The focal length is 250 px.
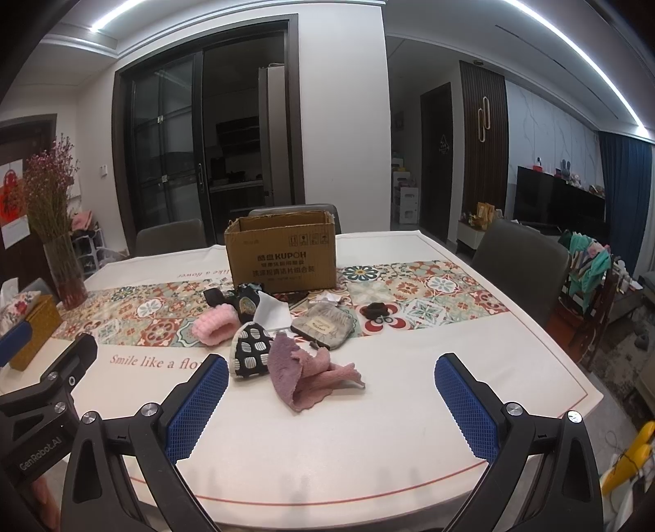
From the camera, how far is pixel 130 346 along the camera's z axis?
15.16 inches

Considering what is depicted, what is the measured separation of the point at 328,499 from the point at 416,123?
423.1 centimetres

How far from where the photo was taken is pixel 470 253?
7.991ft

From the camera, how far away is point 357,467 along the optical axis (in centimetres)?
21.9

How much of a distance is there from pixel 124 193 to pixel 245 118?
232.1cm

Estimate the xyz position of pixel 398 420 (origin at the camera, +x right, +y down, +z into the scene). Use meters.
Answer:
(0.083, 0.172, 0.272)

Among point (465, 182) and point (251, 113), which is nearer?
point (465, 182)

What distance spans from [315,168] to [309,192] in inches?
6.73

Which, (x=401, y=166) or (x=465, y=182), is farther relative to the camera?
(x=401, y=166)

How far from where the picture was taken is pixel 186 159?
1500mm

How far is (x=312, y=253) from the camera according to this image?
0.523 meters

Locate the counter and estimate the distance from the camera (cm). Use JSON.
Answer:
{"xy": [369, 430], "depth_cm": 26.3}

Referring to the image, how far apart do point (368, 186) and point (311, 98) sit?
72.4 centimetres

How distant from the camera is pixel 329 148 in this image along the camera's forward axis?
1.488m

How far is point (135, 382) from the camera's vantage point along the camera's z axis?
30.5cm

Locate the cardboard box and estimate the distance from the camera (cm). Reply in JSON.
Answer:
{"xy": [281, 256], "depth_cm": 51.8}

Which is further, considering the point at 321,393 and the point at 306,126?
the point at 306,126

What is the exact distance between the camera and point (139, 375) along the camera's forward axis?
323mm

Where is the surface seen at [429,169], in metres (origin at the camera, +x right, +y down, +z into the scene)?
(1.418, -1.626, 3.201)
